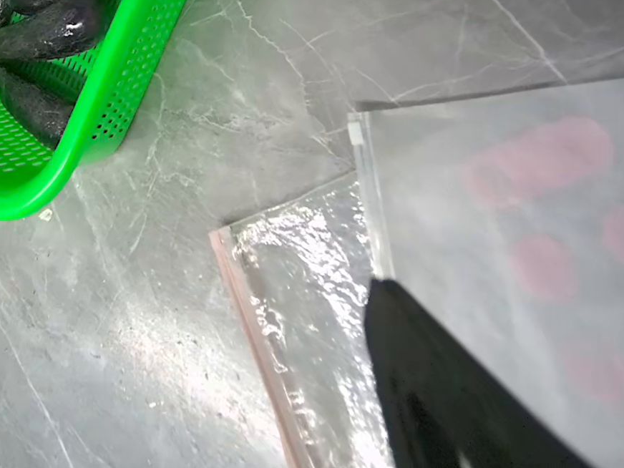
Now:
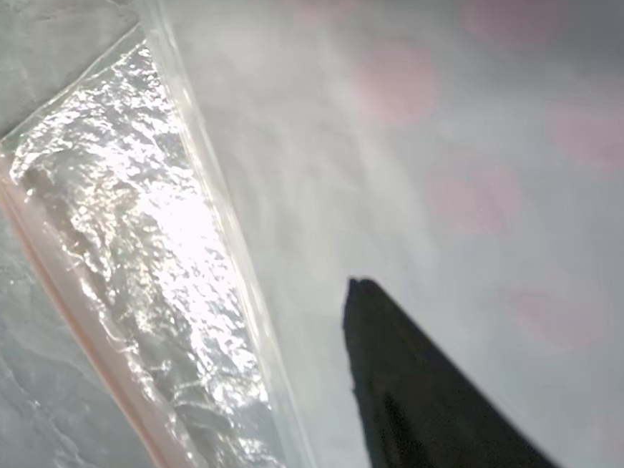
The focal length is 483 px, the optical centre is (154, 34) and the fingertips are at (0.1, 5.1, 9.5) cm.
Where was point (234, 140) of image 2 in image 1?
[411, 275]
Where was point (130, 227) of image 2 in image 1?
[315, 319]
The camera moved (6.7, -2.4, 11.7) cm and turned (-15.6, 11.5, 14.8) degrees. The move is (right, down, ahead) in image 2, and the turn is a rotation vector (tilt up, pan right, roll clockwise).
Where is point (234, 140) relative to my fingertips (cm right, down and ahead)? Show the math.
Same point in image 1: (411, 275)
Lens distortion: small
With the camera's turn undone = (411, 275) rotated by (15.6, -11.5, -14.8) degrees = (313, 66)
Parallax in x = 313 - 234 = 79 px
Pixels from centre = 313 - 154 = 159 px
Depth = (focal length · move right - pixels from centre · move ahead) / parallax = (483 · 6.7 - 159 · 11.7) / 79 = (3236.1 - 1860.3) / 79 = 1375.8 / 79 = 17.4 cm
Right of the camera ≈ 2.9 cm
Down from the camera ≈ 3.6 cm
Offset = (right, down, depth) - fingertips = (2.9, 3.6, 17.4) - (0.1, 5.1, 9.5) = (2.8, -1.5, 7.9) cm
Would the fingertips close on that exact spot? no
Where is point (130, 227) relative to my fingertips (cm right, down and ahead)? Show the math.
Same point in image 1: (315, 319)
Lens distortion: small
With the camera's turn undone = (315, 319) rotated by (15.6, -11.5, -14.8) degrees = (244, 124)
Parallax in x = 244 - 130 = 114 px
Pixels from centre = 244 - 154 = 90 px
Depth = (focal length · move right - pixels from centre · move ahead) / parallax = (483 · 6.7 - 90 · 11.7) / 114 = (3236.1 - 1053) / 114 = 2183.1 / 114 = 19.1 cm
Right of the camera ≈ -1.0 cm
Down from the camera ≈ 7.2 cm
Offset = (right, down, depth) - fingertips = (-1.0, 7.2, 19.1) - (0.1, 5.1, 9.5) = (-1.1, 2.1, 9.6) cm
Would the fingertips close on that exact spot? no
